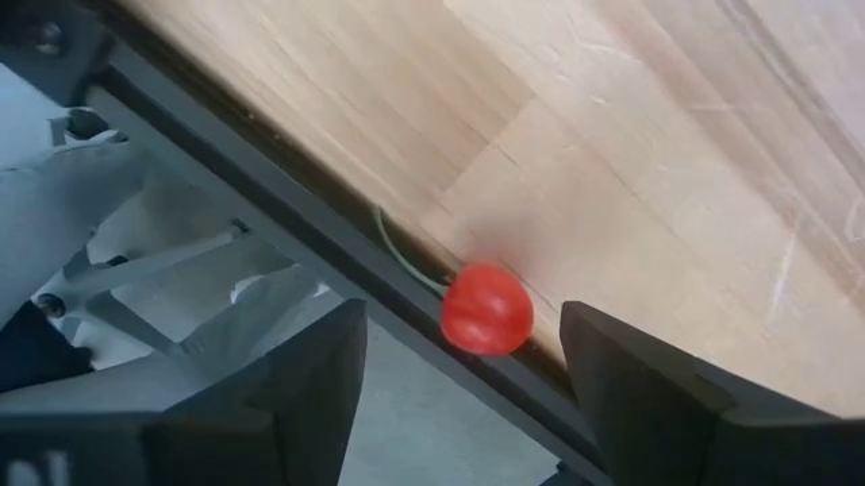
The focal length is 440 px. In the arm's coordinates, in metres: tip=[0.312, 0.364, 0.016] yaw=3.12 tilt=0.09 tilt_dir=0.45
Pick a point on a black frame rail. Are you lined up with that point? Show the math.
Black frame rail: at (272, 204)
Spot straight below the gripper: (473, 306)
Offset right in the image ≈ -0.057 m
Offset up in the image ≈ 0.020 m
Image right, in the arm's axes = (cos(yaw), sin(yaw)) = (cos(3.12), sin(3.12)) = (-1.000, 0.022)
Image up, in the arm's axes = (-sin(yaw), cos(yaw)) = (-0.022, -1.000)
Move = offset right * image right + offset up * image up = -0.057 * (-1.000, 0.022) + 0.020 * (-0.022, -1.000) = (0.057, -0.021) m
Target = tip + move = (0.312, 0.364) + (0.057, -0.021) = (0.369, 0.343) m
Distance to move = sqrt(0.057^2 + (-0.021)^2) = 0.061 m
Lined up (within 0.02 m)? 0.061 >= 0.02, so no
